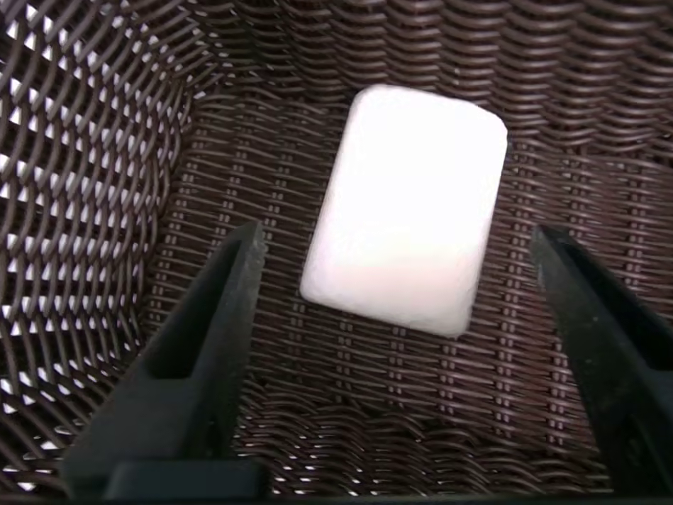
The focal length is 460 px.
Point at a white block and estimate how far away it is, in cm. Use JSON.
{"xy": [407, 208], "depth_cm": 17.7}
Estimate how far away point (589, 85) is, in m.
0.169
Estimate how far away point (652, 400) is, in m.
0.071
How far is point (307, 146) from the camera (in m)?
0.211
